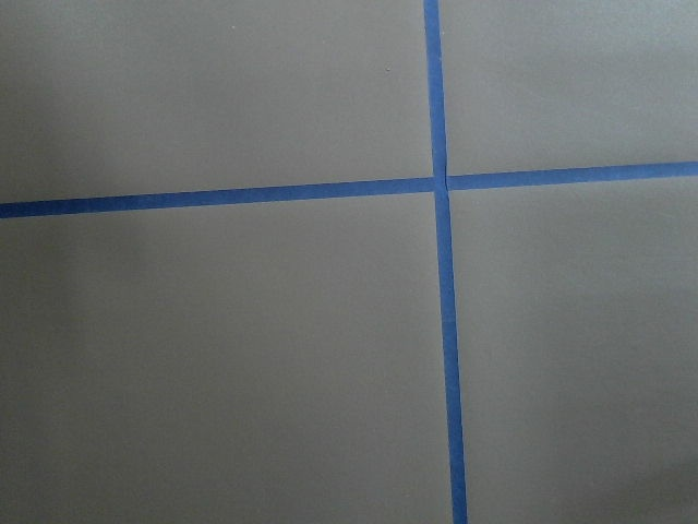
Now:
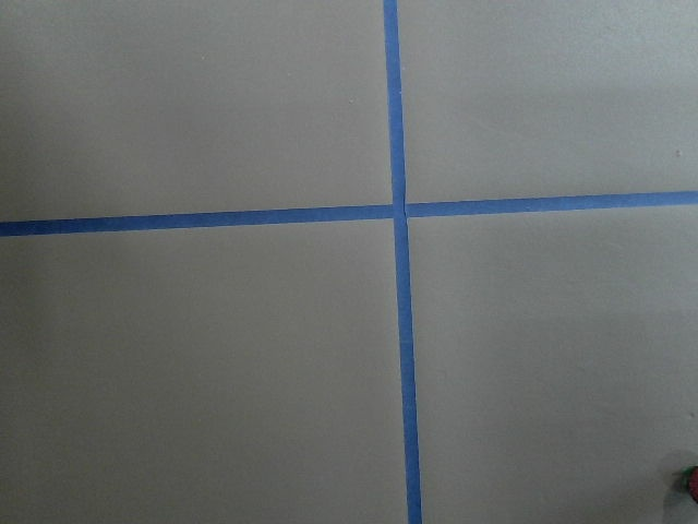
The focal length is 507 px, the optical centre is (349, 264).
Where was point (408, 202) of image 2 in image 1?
[450, 174]
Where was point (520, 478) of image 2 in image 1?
[568, 461]
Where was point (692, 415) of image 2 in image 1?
out of view
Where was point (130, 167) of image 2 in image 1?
[161, 143]
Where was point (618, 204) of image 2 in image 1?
[673, 173]
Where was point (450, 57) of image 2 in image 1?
[493, 19]
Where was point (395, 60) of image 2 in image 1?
[434, 24]
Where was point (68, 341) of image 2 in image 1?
[102, 322]
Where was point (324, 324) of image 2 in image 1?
[363, 303]
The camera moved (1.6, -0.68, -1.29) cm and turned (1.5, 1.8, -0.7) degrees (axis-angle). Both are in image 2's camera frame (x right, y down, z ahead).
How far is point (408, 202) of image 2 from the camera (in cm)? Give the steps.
Same point in image 1: (450, 174)
Lens distortion: small
With the camera's turn undone = (450, 174) rotated by (-1.5, -1.8, 0.7) degrees = (434, 189)
Shift in x = 434 - 408 = 26 px
Pixels from centre = 434 - 349 = 85 px
Depth = (focal length * move right - pixels from centre * move ahead) / shift = (507 * 1.6 - 85 * (-1.29)) / 26 = (811.2 - (-109.65)) / 26 = 920.85 / 26 = 35.4 cm
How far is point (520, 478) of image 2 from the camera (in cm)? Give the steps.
Same point in image 1: (568, 461)
Lens distortion: small
With the camera's turn undone = (568, 461) rotated by (-1.5, -1.8, 0.7) degrees = (549, 476)
Shift in x = 549 - 520 = 29 px
Pixels from centre = 549 - 349 = 200 px
Depth = (focal length * move right - pixels from centre * move ahead) / shift = (507 * 1.6 - 200 * (-1.29)) / 29 = (811.2 - (-258)) / 29 = 1069.2 / 29 = 36.9 cm
